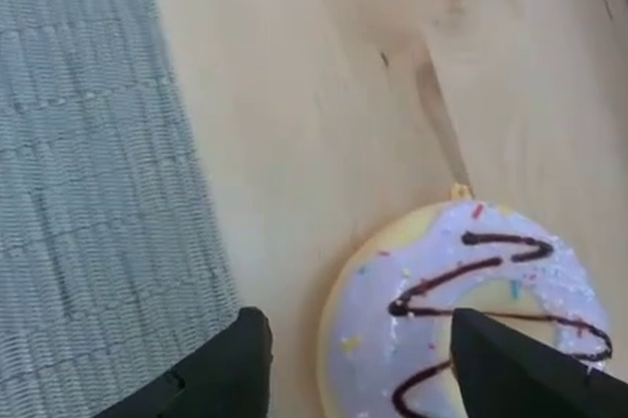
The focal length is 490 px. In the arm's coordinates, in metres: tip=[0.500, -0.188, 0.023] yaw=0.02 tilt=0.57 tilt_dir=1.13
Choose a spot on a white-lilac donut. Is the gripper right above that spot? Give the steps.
White-lilac donut: pixel (397, 353)
Spot straight below the gripper: (346, 324)
Gap right in the picture ~ 0.011 m
Gap up in the picture ~ -0.006 m
Picture right, in the arm's axes = (cos(yaw), sin(yaw)) = (cos(0.02), sin(0.02)) = (1.000, 0.020)
Picture up, in the arm's axes = (-sin(yaw), cos(yaw)) = (-0.020, 1.000)
Move = gap right * picture right + gap up * picture up = 0.011 * (1.000, 0.020) + (-0.006) * (-0.020, 1.000) = (0.011, -0.006) m
Goal = tip + move = (0.500, -0.188) + (0.011, -0.006) = (0.511, -0.194) m
Length of the move = sqrt(0.011**2 + (-0.006)**2) = 0.013 m
Lined up (within 0.02 m)? 0.013 < 0.02, so yes
